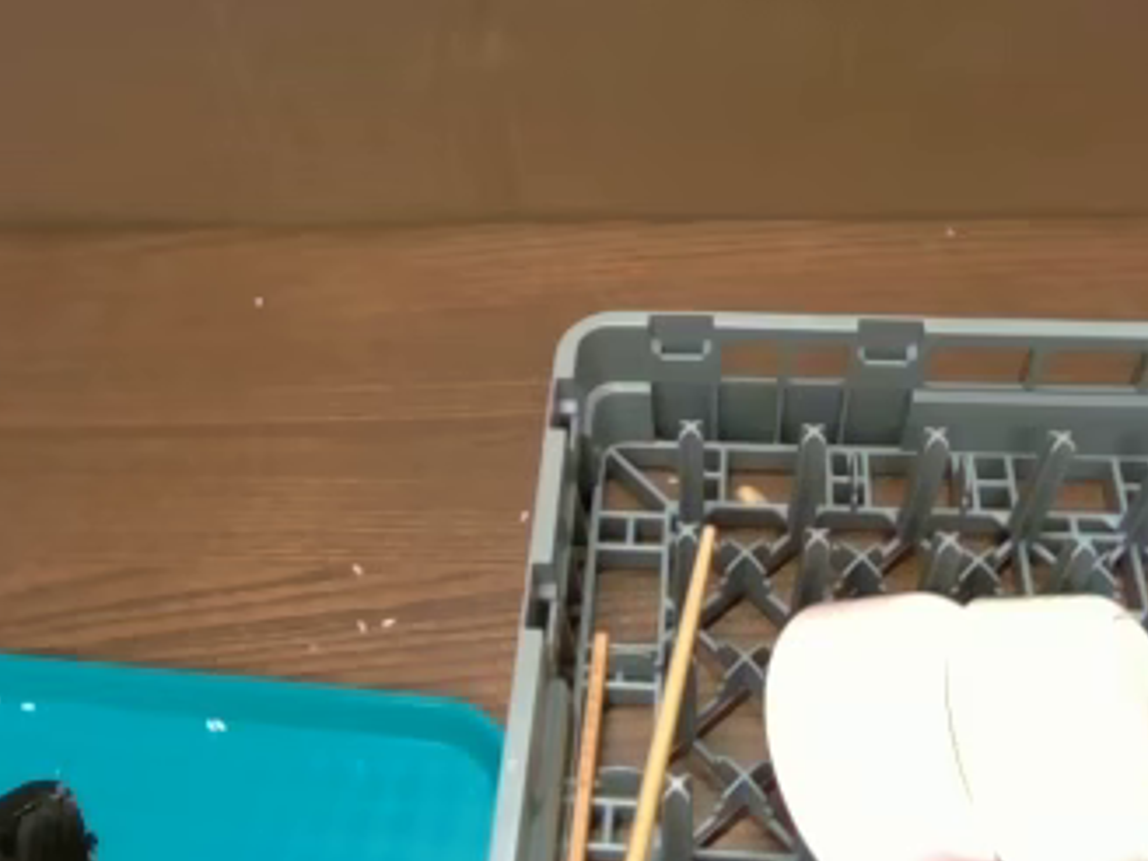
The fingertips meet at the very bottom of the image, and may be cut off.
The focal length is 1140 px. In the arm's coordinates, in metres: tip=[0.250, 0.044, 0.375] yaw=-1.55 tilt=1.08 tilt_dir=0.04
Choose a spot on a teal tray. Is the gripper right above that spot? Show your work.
Teal tray: at (281, 799)
Spot straight below the gripper: below the picture
Gap right in the picture ≈ -0.168 m
Gap up in the picture ≈ 0.141 m
Picture right, in the arm's axes = (cos(yaw), sin(yaw)) = (cos(-1.55), sin(-1.55)) = (0.021, -1.000)
Picture up, in the arm's axes = (-sin(yaw), cos(yaw)) = (1.000, 0.021)
Move = gap right × picture right + gap up × picture up = -0.168 × (0.021, -1.000) + 0.141 × (1.000, 0.021) = (0.137, 0.171) m
Target = tip + move = (0.250, 0.044) + (0.137, 0.171) = (0.387, 0.215) m
Length of the move = √(0.137² + 0.171²) = 0.219 m
Lined up (within 0.02 m)? 0.219 ≥ 0.02, so no
